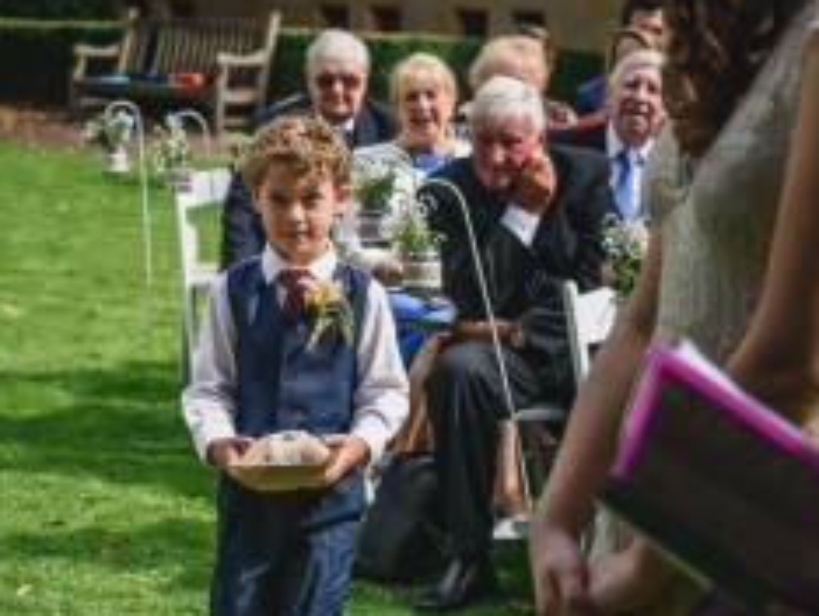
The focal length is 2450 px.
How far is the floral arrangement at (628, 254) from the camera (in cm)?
836.7
